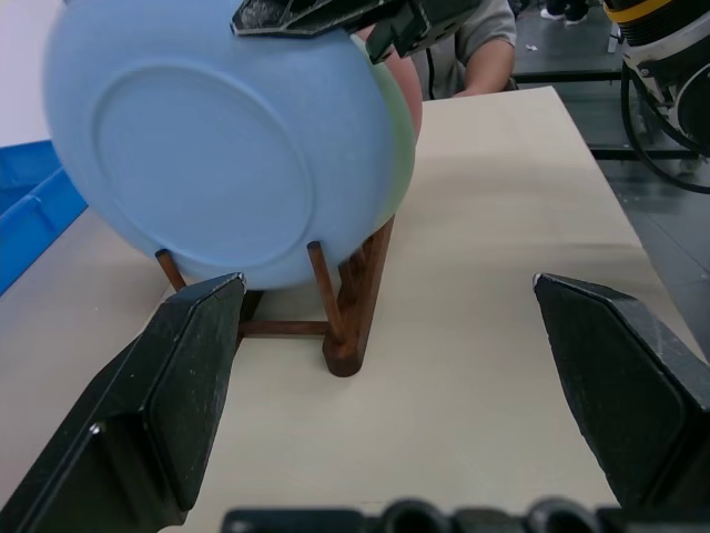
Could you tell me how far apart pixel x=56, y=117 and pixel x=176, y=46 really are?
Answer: 8.3 centimeters.
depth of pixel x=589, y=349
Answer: 8.0 centimeters.
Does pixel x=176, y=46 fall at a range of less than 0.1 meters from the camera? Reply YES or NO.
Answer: NO.
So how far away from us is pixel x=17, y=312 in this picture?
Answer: 39.1 centimeters.
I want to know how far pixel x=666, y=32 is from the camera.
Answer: 24.5 centimeters.
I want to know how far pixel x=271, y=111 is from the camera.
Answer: 18.4 centimeters.
